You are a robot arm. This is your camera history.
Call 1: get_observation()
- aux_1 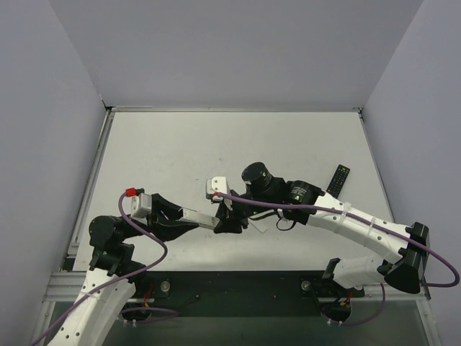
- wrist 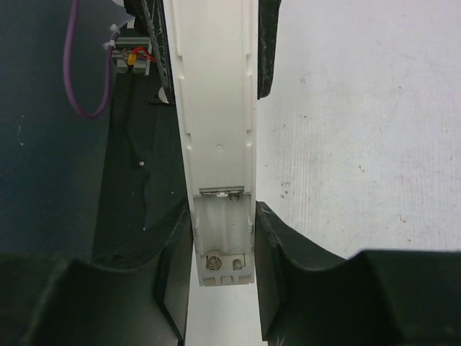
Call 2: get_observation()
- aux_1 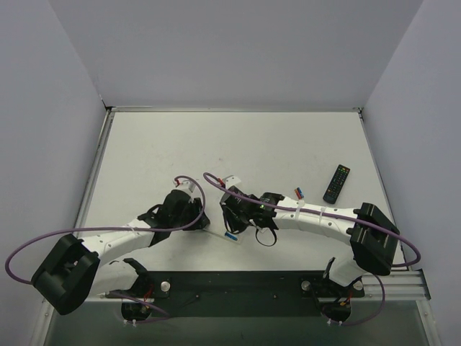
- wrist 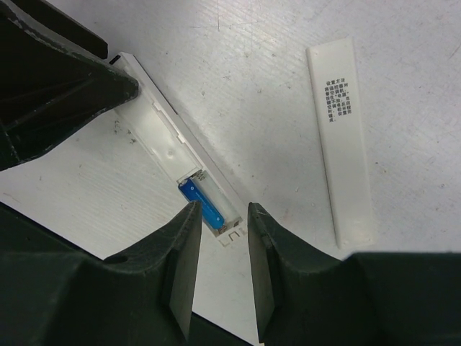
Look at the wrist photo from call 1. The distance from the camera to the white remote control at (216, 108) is 107 mm.
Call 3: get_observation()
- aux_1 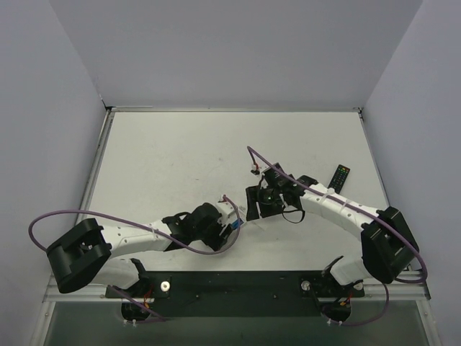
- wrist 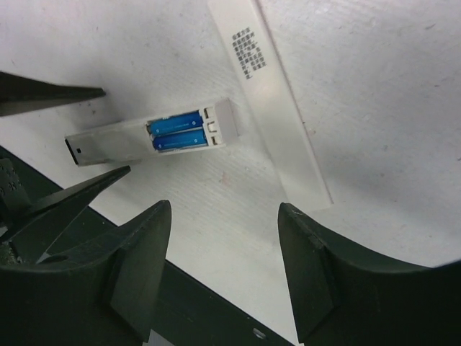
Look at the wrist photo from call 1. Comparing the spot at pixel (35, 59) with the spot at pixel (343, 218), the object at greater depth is the spot at pixel (35, 59).
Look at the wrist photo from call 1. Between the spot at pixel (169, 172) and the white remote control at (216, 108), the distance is 295 mm.
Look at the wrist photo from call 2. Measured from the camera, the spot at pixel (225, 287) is 246 mm away.
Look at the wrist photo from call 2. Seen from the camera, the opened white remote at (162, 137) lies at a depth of 200 mm.
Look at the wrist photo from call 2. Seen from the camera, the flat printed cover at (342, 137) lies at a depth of 195 mm.
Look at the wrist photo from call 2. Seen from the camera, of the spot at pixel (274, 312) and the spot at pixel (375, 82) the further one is the spot at pixel (375, 82).
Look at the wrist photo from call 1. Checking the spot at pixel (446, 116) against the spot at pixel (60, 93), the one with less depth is the spot at pixel (446, 116).
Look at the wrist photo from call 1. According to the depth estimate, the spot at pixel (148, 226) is 380 mm from the camera.
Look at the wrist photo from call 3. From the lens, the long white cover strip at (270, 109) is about 181 mm away.
